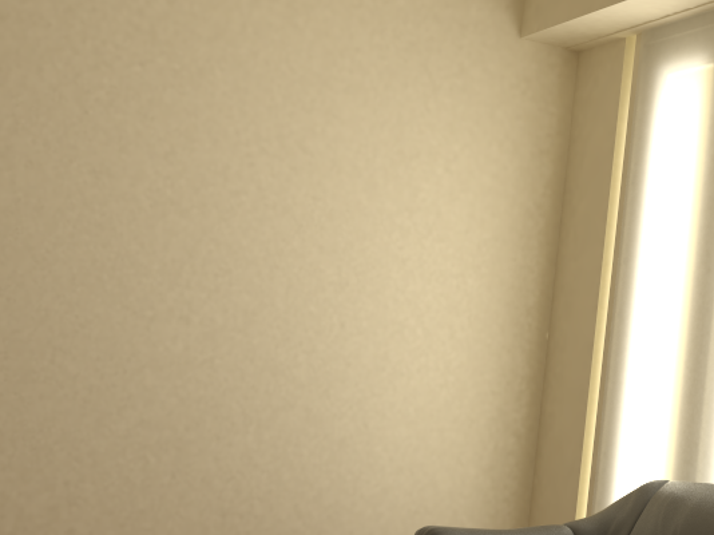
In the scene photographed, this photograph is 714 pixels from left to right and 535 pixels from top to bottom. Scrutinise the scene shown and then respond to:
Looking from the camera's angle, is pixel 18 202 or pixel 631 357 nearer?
pixel 18 202

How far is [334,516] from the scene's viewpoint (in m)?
4.90

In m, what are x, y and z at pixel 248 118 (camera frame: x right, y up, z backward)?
(-0.44, 0.60, -4.76)

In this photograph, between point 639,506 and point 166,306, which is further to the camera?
point 166,306

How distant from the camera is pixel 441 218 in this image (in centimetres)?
510

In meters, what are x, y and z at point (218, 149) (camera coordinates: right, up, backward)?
(-0.55, 0.47, -4.71)

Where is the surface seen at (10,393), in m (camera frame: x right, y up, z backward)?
(-1.31, -0.48, -4.38)

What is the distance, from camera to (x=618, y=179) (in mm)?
5028

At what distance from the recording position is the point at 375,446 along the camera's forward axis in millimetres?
4970

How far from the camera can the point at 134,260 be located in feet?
15.0

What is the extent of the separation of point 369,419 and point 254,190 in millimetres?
1071

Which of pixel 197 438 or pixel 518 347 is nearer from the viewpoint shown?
pixel 197 438

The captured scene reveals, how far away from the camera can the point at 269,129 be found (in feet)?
15.7

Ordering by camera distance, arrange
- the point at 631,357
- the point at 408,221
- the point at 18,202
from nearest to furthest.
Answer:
the point at 18,202
the point at 631,357
the point at 408,221

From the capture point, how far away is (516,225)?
17.2 feet

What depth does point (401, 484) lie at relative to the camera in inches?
198

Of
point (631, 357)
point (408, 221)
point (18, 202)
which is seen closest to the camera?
point (18, 202)

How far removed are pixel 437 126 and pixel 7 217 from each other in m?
1.85

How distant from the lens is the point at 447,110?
5110mm

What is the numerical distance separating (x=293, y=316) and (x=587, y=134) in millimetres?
1520

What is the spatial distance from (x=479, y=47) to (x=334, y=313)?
1.32 m

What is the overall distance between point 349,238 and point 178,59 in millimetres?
1010

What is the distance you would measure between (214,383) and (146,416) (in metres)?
0.30
